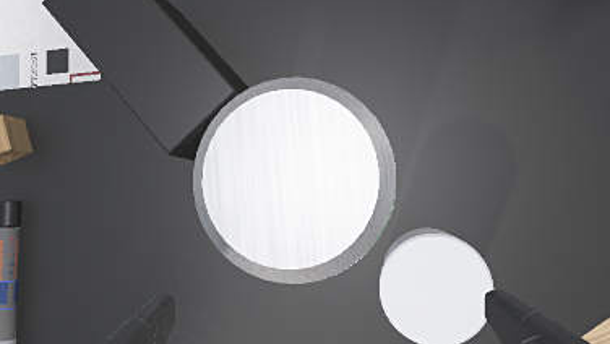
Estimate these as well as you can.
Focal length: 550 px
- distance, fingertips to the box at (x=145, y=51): 0.117 m
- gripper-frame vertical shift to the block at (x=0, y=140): 0.032 m up
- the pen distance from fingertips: 0.206 m
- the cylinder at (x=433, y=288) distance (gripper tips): 0.065 m
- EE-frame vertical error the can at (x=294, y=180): 0.040 m up
